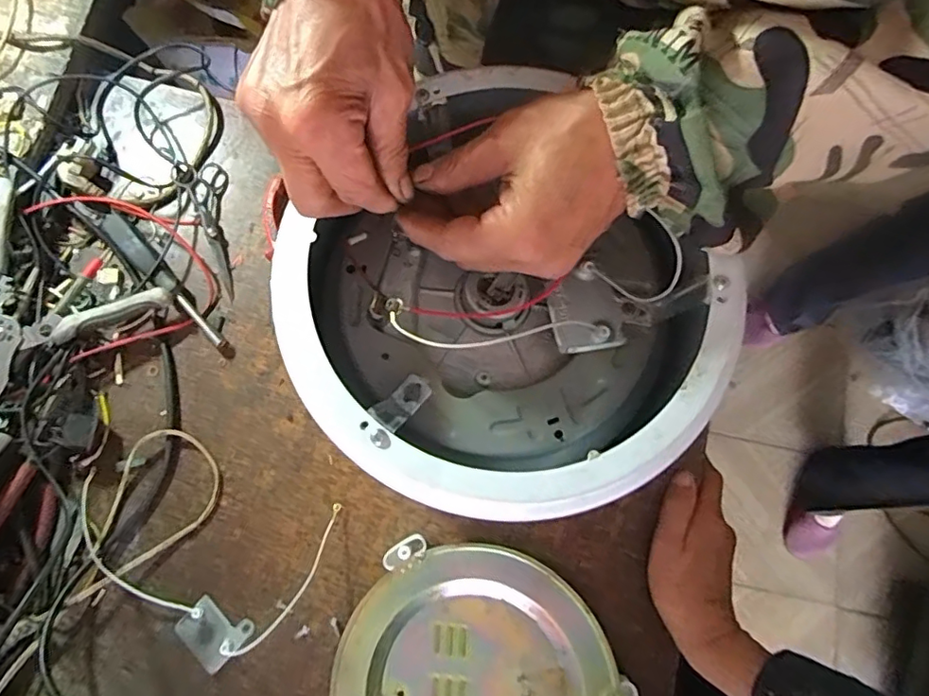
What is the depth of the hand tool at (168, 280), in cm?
49.4
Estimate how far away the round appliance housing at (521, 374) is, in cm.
32.6
